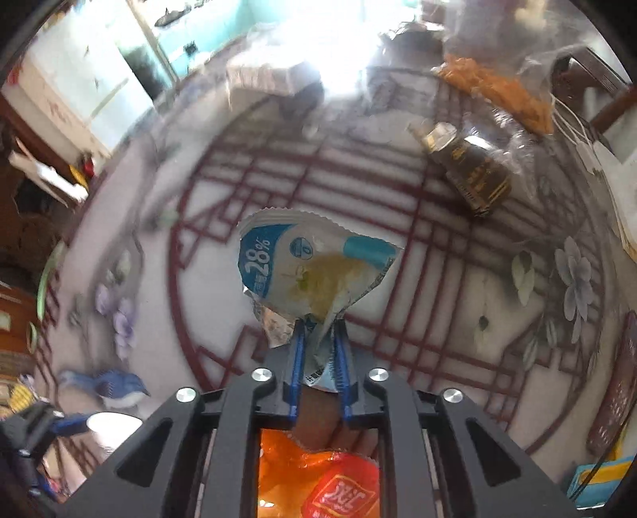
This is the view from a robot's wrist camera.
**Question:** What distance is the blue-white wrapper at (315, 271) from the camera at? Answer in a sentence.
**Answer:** I'd estimate 0.115 m.

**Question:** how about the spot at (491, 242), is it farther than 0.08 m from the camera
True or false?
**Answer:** true

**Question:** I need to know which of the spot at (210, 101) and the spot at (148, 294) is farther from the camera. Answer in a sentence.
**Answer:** The spot at (210, 101) sits farther back.

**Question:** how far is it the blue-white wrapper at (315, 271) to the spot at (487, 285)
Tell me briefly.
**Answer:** Approximately 0.120 m.

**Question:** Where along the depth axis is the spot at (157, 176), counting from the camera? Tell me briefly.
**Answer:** Looks like 0.206 m.

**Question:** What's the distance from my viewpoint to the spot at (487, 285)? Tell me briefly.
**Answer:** About 0.138 m.

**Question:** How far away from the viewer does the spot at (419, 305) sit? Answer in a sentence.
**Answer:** It's about 0.141 m away.

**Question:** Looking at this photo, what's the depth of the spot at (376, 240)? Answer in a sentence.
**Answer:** The camera is 0.105 m from the spot at (376, 240).

